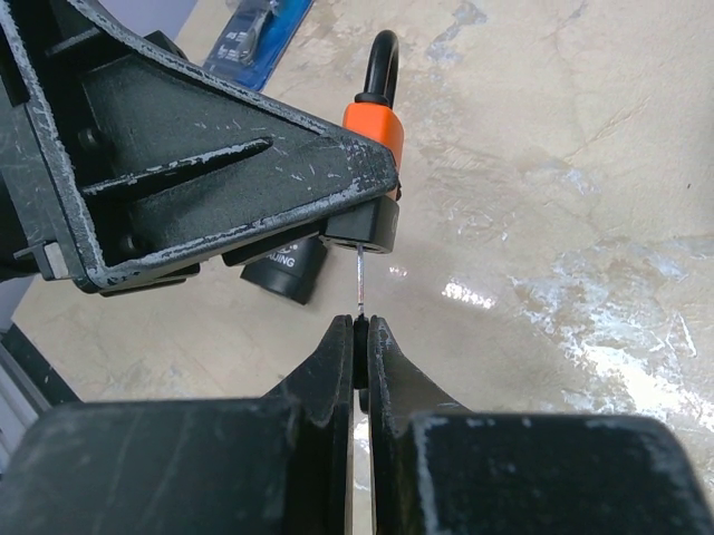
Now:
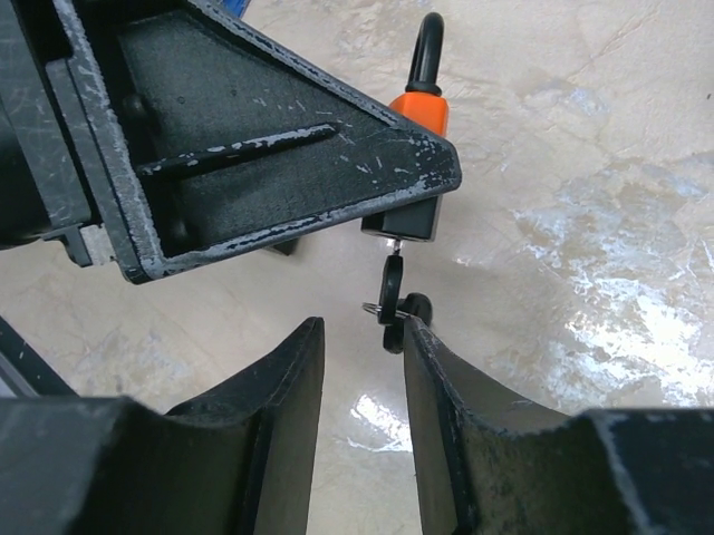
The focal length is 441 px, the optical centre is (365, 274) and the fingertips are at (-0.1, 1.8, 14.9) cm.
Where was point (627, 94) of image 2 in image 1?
[617, 177]
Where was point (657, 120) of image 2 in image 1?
[643, 204]
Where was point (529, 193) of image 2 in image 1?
[526, 262]
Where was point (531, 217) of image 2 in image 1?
[528, 285]
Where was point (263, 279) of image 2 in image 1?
[280, 324]
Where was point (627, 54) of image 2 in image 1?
[618, 141]
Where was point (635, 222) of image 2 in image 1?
[621, 296]
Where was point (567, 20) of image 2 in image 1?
[565, 106]
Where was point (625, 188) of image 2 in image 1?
[613, 264]
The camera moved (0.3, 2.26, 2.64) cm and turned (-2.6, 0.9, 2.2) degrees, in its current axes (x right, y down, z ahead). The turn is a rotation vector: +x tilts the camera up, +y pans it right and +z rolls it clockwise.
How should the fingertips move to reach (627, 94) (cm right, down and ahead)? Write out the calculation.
Match in image 1: (617, 177)
Lens distortion: small
With the camera's turn undone = (617, 177) rotated by (2.6, -0.9, -2.2) degrees = (606, 147)
Parallax in y = 147 - 94 = 53 px
Pixels from centre = 147 - 274 = -127 px
Depth = (focal length · move down - pixels from centre · move ahead) / parallax = (441 · 2.26 - (-127) · 2.64) / 53 = (996.66 - (-335.28)) / 53 = 1331.94 / 53 = 25.1 cm
Right of the camera ≈ 15.1 cm
Down from the camera ≈ -10.4 cm
From the fingertips = (right, down, depth) - fingertips = (15.1, -10.4, 25.1) - (-0.1, 1.8, 14.9) = (15.2, -12.2, 10.2) cm
Would the fingertips close on that exact spot? no
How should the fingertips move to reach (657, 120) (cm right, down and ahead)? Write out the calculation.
Match in image 1: (643, 204)
Lens distortion: small
With the camera's turn undone = (643, 204) rotated by (2.6, -0.9, -2.2) degrees = (633, 174)
Parallax in y = 174 - 120 = 54 px
Pixels from centre = 174 - 274 = -100 px
Depth = (focal length · move down - pixels from centre · move ahead) / parallax = (441 · 2.26 - (-100) · 2.64) / 54 = (996.66 - (-264)) / 54 = 1260.66 / 54 = 23.3 cm
Right of the camera ≈ 15.7 cm
Down from the camera ≈ -8.3 cm
From the fingertips = (right, down, depth) - fingertips = (15.7, -8.3, 23.3) - (-0.1, 1.8, 14.9) = (15.8, -10.1, 8.4) cm
Would the fingertips close on that exact spot? no
